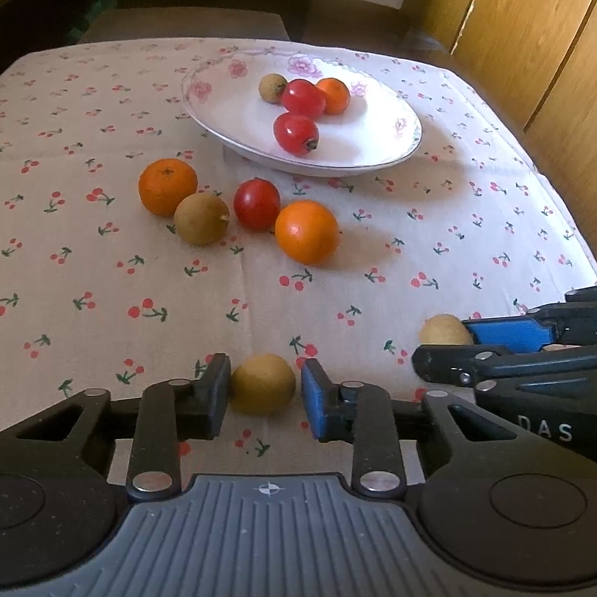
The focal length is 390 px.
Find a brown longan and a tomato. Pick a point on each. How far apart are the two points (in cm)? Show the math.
Brown longan: pixel (201, 218), depth ≈ 19.5 cm
Tomato: pixel (256, 204), depth ≈ 21.0 cm
Gap across the image ≈ 3.0 cm
Depth gap = 21.0 - 19.5 = 1.5 cm
Distance = √(gap across the image² + depth gap²) = √(3.0² + 1.5²) = 3.4 cm
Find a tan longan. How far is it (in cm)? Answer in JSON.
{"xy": [262, 384], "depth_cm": 14.2}
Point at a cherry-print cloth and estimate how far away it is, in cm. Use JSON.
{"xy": [37, 265], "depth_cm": 18.4}
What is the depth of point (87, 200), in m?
0.22
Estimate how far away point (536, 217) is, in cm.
28.3
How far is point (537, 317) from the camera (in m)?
0.15
